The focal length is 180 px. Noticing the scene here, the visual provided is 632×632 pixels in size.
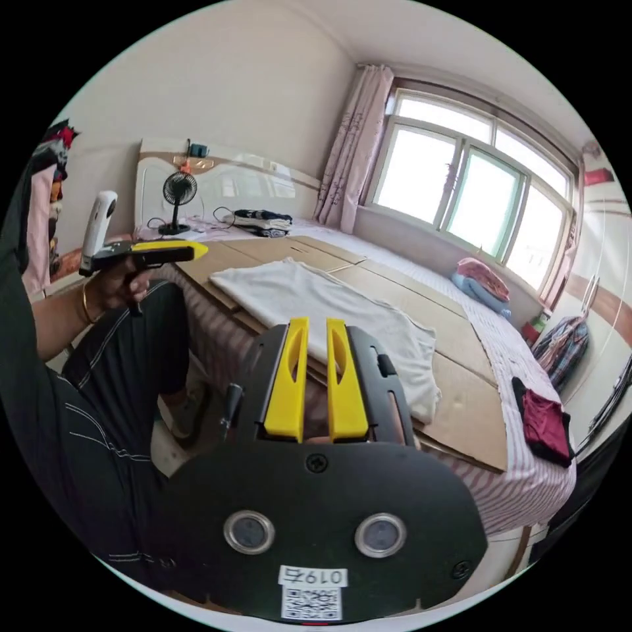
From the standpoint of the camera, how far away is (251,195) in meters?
3.76

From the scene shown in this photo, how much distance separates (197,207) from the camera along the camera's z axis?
9.099 feet

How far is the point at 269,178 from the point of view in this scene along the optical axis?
399.7 centimetres
